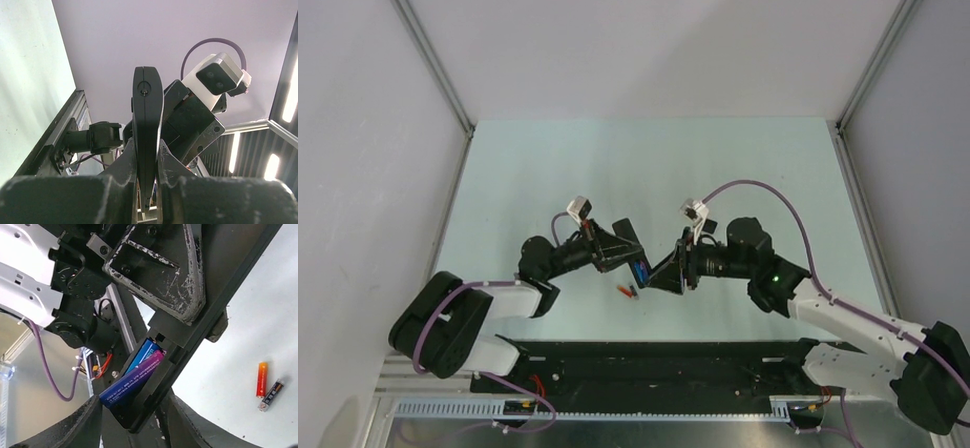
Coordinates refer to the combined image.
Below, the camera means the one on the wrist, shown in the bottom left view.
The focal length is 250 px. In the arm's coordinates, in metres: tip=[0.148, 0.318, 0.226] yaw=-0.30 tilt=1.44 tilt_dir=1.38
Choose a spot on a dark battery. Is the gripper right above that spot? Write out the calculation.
Dark battery: pixel (272, 395)
Going straight down, the gripper lands at: (134, 399)
Error right in the image: about 0.044 m
Error up in the image: about 0.057 m
Image right, in the arm's axes = (cos(yaw), sin(yaw)) = (cos(-0.30), sin(-0.30)) = (0.955, -0.296)
Image up, in the arm's axes = (-sin(yaw), cos(yaw)) = (0.296, 0.955)
Move = error right * image right + error up * image up = 0.044 * (0.955, -0.296) + 0.057 * (0.296, 0.955) = (0.059, 0.041) m
Goal = tip + move = (0.148, 0.318) + (0.059, 0.041) = (0.207, 0.359) m
Length of the move = sqrt(0.059^2 + 0.041^2) = 0.072 m
Lined up (within 0.02 m)? 0.072 >= 0.02, so no
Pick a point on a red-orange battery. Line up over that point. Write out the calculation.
Red-orange battery: pixel (261, 379)
Going straight down, the gripper lands at: (134, 399)
Error right in the image: about 0.038 m
Error up in the image: about 0.079 m
Image right, in the arm's axes = (cos(yaw), sin(yaw)) = (cos(-0.30), sin(-0.30)) = (0.955, -0.296)
Image up, in the arm's axes = (-sin(yaw), cos(yaw)) = (0.296, 0.955)
Move = error right * image right + error up * image up = 0.038 * (0.955, -0.296) + 0.079 * (0.296, 0.955) = (0.060, 0.064) m
Goal = tip + move = (0.148, 0.318) + (0.060, 0.064) = (0.208, 0.382) m
Length of the move = sqrt(0.060^2 + 0.064^2) = 0.088 m
Lined up to begin with (within 0.02 m)? 0.088 >= 0.02, so no
